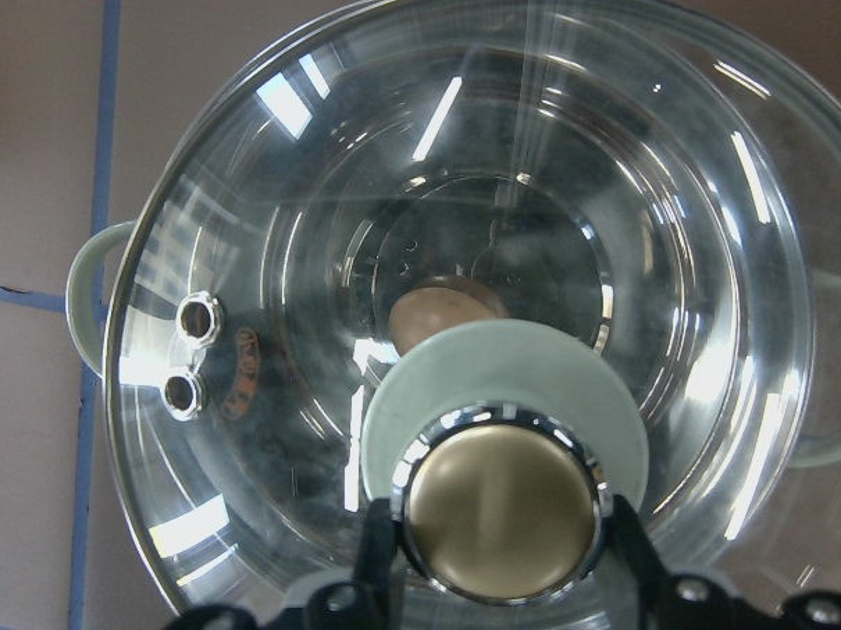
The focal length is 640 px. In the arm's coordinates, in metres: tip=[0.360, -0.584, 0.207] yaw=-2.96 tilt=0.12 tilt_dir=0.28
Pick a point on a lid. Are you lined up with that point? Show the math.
Lid: pixel (292, 206)
Where the gripper would land: (496, 533)
Error right in the picture ≈ -0.086 m
Error up in the picture ≈ 0.085 m
Picture right, in the arm's axes = (cos(yaw), sin(yaw)) = (cos(-2.96), sin(-2.96)) = (-0.984, -0.181)
Picture up, in the arm's axes = (-sin(yaw), cos(yaw)) = (0.181, -0.984)
Move = error right × picture right + error up × picture up = -0.086 × (-0.984, -0.181) + 0.085 × (0.181, -0.984) = (0.100, -0.068) m
Goal = tip + move = (0.360, -0.584) + (0.100, -0.068) = (0.460, -0.652) m
Distance to move = √(0.100² + (-0.068)²) = 0.121 m
Lined up (within 0.02 m)? 0.121 ≥ 0.02, so no
